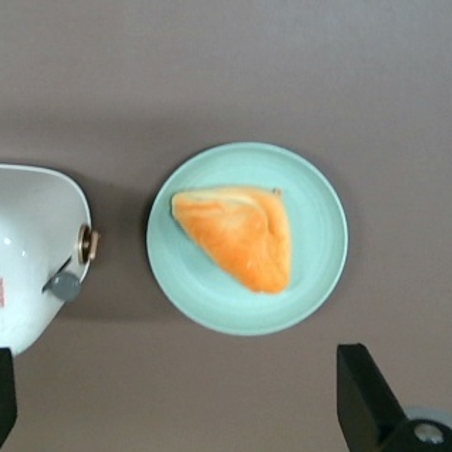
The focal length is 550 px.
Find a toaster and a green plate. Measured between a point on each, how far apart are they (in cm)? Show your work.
Toaster: at (17, 221), depth ≈ 42.6 cm
Green plate: at (211, 296), depth ≈ 57.3 cm
Difference in the image plane ≈ 17.8 cm
Depth difference = 57.3 − 42.6 = 14.7 cm
Total distance = √(difference in the image plane² + depth difference²) = √(17.8² + 14.7²) = 23.1 cm
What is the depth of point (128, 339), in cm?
59.4
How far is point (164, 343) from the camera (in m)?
0.59
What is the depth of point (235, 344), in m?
0.59
